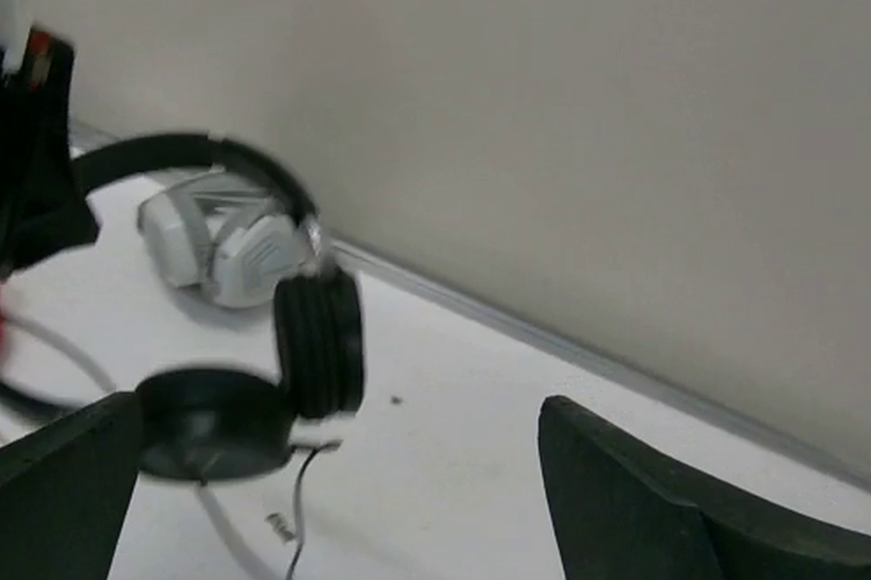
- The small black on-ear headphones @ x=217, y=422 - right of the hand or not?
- No.
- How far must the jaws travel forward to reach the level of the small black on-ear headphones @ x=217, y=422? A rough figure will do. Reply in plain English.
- Along where the gripper points, the separation between its tips and the small black on-ear headphones @ x=217, y=422 is 0.05 m.
